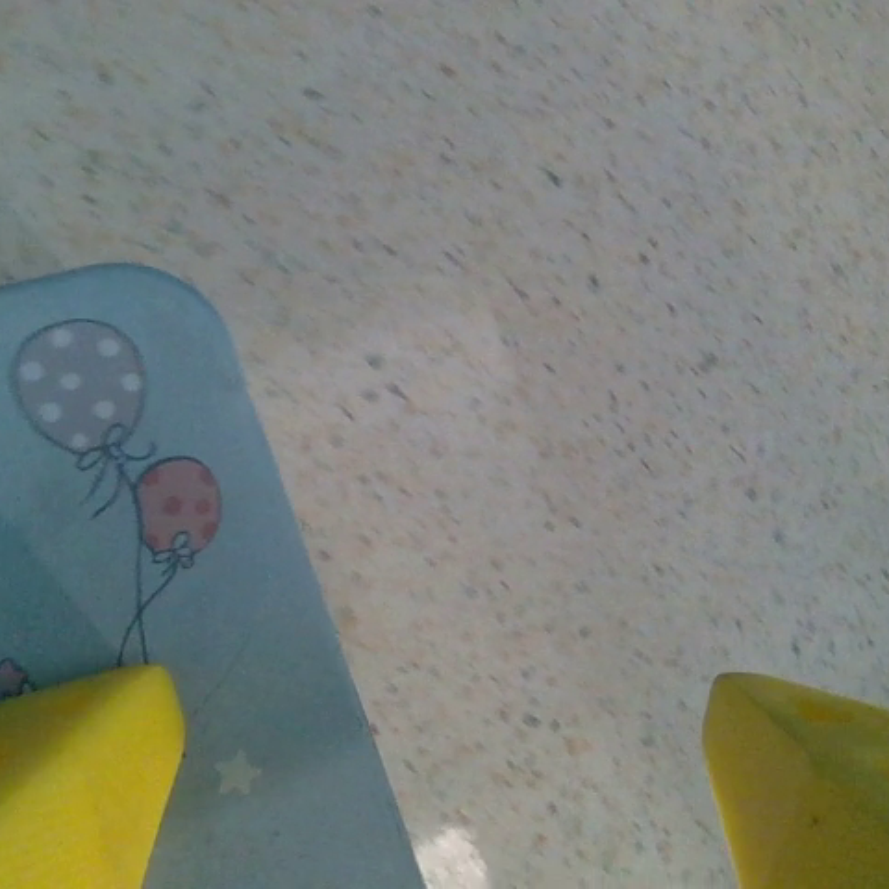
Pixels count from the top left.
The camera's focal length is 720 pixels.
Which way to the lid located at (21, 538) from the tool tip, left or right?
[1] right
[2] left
[2] left
